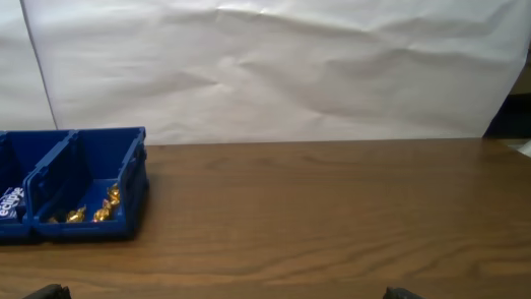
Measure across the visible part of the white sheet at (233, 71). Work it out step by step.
Physical size ≈ 81.8 cm
Endpoints: (45, 71), (519, 71)
Apparent size = 519 - 45 = 474 px
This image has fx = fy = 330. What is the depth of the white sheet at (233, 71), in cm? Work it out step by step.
Depth = focal length · physical size / apparent size = 330 · 81.8 / 474 = 56.9 cm
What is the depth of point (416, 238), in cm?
38.5
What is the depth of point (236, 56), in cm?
54.3
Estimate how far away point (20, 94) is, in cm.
55.5
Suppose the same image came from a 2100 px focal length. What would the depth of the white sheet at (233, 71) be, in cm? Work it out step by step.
Depth = focal length · physical size / apparent size = 2100 · 81.8 / 474 = 362.4 cm
